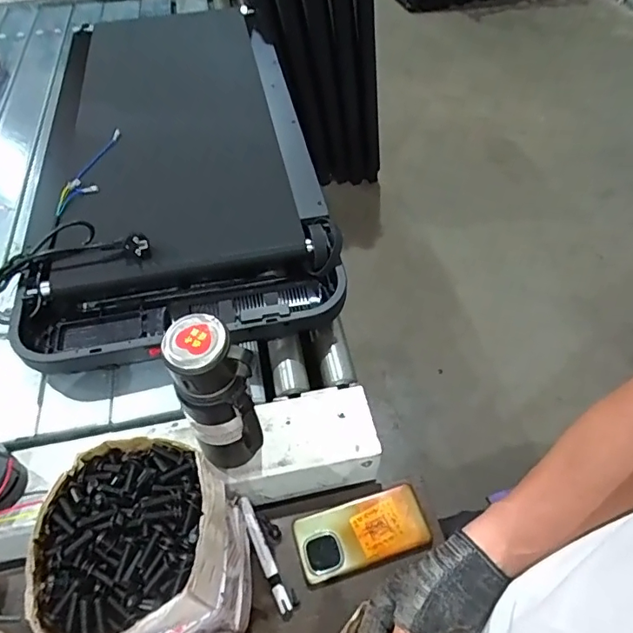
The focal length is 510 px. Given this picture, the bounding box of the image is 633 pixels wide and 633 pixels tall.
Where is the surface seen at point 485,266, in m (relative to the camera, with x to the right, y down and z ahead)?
(0.577, -0.171, 1.722)

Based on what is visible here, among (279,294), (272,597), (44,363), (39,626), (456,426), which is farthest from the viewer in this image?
(456,426)

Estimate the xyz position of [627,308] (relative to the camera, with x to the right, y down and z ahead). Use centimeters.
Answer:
(106.7, -2.9, 173.9)

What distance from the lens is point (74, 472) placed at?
1.498ft

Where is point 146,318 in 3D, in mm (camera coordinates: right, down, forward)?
(-254, 3, 756)

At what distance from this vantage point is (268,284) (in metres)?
0.798

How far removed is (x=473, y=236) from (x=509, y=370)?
18.68 inches

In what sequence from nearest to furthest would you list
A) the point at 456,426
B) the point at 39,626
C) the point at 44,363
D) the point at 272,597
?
the point at 39,626 → the point at 272,597 → the point at 44,363 → the point at 456,426

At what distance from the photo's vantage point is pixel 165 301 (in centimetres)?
77.5

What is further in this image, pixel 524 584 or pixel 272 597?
pixel 272 597

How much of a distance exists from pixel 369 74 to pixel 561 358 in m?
1.129

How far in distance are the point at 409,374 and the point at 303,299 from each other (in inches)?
33.77

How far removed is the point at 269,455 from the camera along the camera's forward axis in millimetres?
654

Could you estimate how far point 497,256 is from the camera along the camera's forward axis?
5.708 ft

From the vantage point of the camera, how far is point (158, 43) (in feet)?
4.096

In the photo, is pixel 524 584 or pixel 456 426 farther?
pixel 456 426

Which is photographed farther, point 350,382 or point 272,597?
point 350,382

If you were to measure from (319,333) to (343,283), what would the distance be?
9.1cm

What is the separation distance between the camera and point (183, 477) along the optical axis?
0.453m

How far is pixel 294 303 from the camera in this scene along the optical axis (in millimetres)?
792

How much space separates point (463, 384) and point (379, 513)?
98.8cm

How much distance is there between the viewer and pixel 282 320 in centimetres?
70.7

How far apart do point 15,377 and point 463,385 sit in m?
1.218
